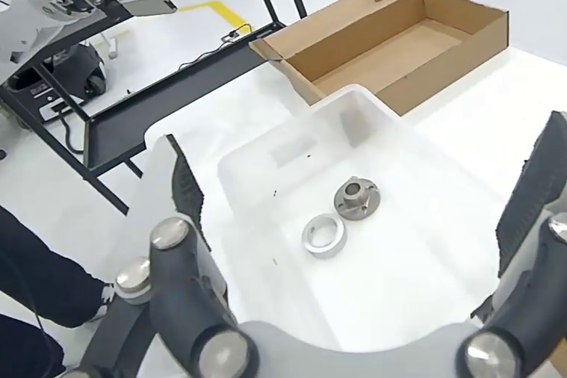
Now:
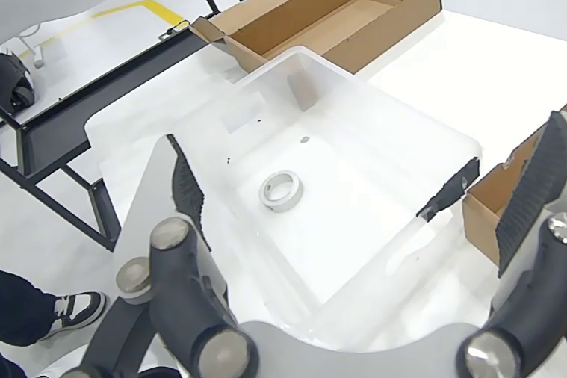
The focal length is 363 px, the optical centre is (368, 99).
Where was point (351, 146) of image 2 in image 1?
[400, 194]
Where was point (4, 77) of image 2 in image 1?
[80, 65]
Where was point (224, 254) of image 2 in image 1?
[263, 296]
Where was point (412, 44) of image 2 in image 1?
[472, 83]
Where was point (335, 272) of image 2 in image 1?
[374, 340]
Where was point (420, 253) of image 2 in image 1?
hidden
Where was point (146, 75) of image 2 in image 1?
[208, 79]
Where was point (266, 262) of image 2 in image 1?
[303, 314]
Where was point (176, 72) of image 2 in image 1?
[234, 88]
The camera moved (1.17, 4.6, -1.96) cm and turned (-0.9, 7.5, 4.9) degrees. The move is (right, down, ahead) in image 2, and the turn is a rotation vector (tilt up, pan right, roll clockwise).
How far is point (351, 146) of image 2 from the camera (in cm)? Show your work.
Match in image 1: (400, 194)
Lens distortion: small
With the camera's turn undone = (400, 194) rotated by (0.9, -7.5, -4.9) degrees = (360, 187)
Parallax in y = 187 − 146 = 41 px
Pixels from centre = 187 − 99 = 88 px
Depth = (focal length × move down − pixels from centre × move ahead) ÷ parallax = (363 × 4.6 − 88 × (-1.96)) ÷ 41 = (1669.8 − (-172.48)) ÷ 41 = 1842.28 ÷ 41 = 44.9 cm
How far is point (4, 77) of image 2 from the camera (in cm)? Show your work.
Match in image 1: (80, 65)
Lens distortion: too large to triangulate
Depth by eye ≈ 195.7 cm
